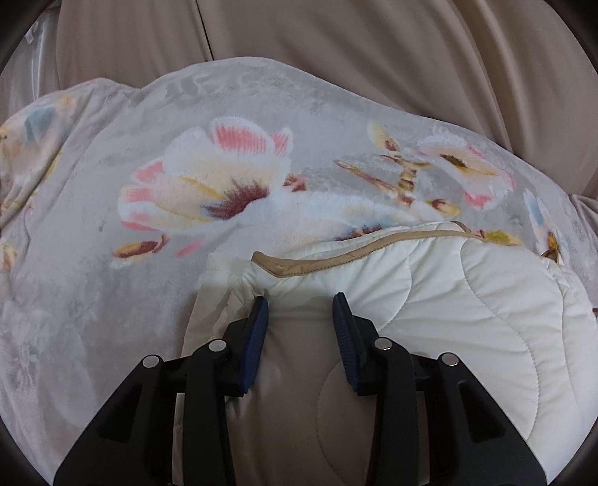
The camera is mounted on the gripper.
The surface at (356,320) is more remote from the camera than the surface at (202,352) by 26 mm.
The segment joining the surface at (195,169) and the surface at (380,170) has a length of 190 mm.
The segment joining the surface at (202,352) and the surface at (262,189) has a length of 153 mm.
